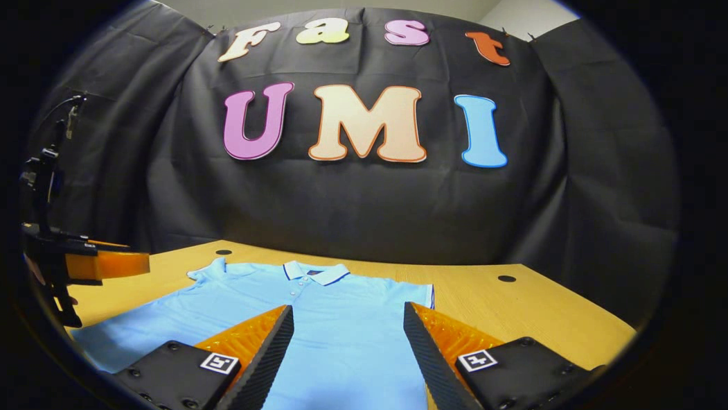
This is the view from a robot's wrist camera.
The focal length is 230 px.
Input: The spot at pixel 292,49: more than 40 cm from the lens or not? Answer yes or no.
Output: Yes.
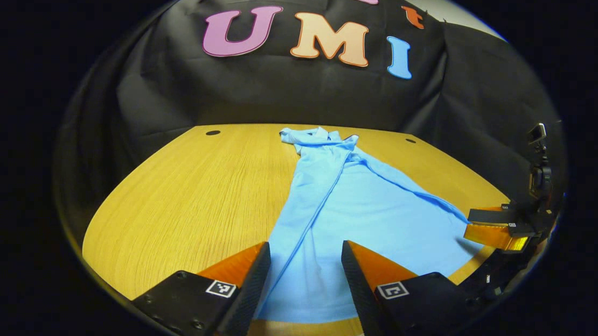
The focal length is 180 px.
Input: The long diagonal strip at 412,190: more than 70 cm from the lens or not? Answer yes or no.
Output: No.
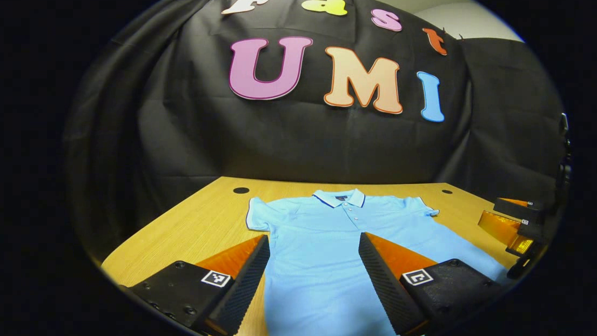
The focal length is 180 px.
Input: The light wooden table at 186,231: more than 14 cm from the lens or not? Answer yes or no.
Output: Yes.
